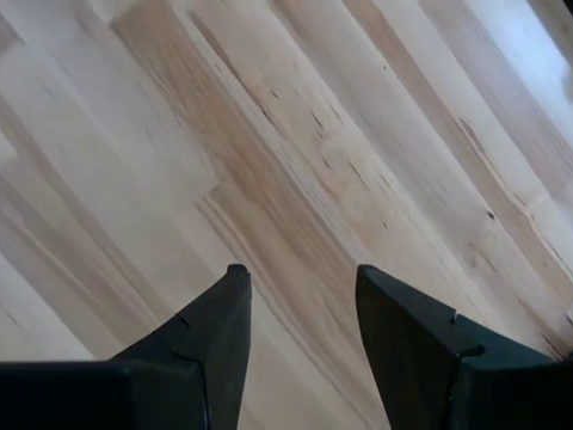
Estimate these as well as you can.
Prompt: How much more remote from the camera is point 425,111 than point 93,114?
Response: 42 millimeters

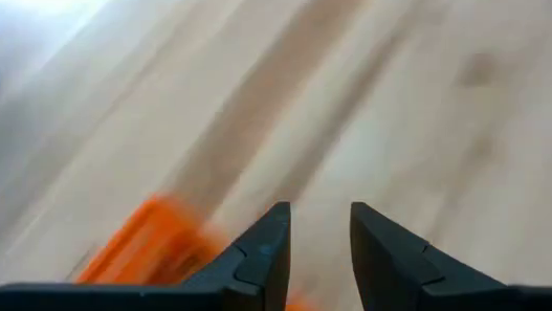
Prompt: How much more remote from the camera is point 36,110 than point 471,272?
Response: 199 millimeters

